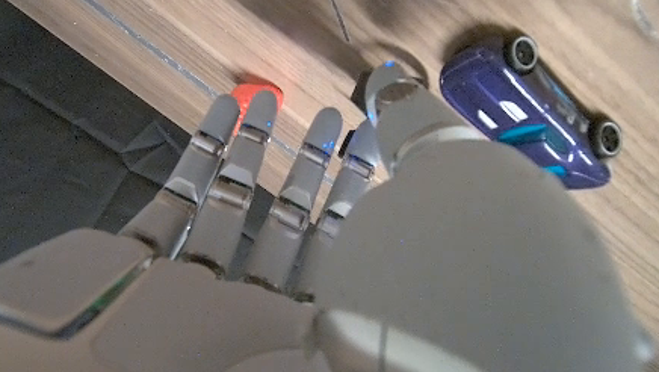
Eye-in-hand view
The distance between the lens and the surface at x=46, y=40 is 499 millimetres.
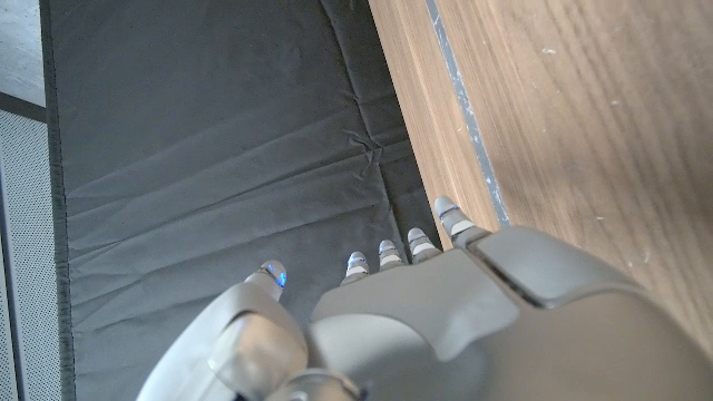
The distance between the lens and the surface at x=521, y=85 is 150 millimetres.
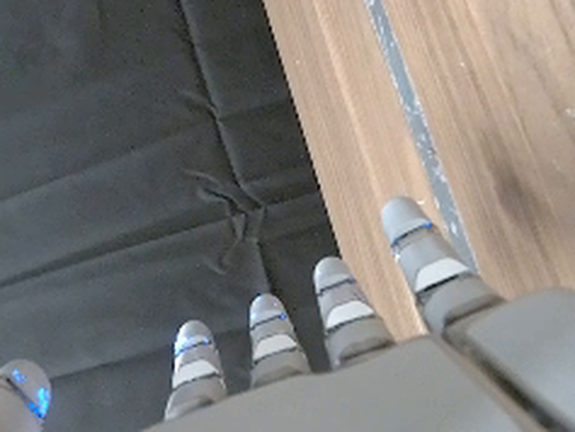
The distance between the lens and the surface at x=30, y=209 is 534 millimetres.
